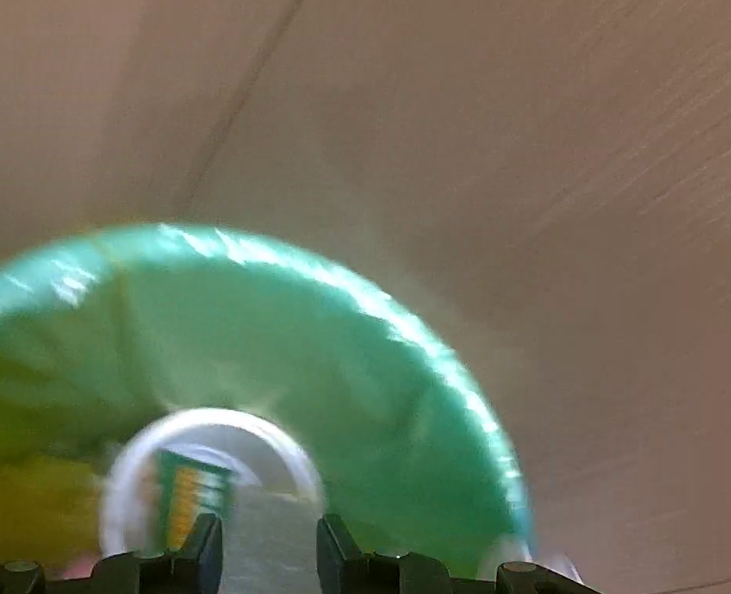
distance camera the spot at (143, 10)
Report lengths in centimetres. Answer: I'd say 20 cm.
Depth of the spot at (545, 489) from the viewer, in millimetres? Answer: That's 325 mm.
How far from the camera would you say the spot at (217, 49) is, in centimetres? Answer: The spot at (217, 49) sits about 22 cm away.
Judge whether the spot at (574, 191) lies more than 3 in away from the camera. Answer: yep
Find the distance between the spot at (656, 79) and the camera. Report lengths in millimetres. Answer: It's roughly 172 mm from the lens.
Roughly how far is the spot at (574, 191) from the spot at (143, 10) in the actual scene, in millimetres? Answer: approx 179 mm
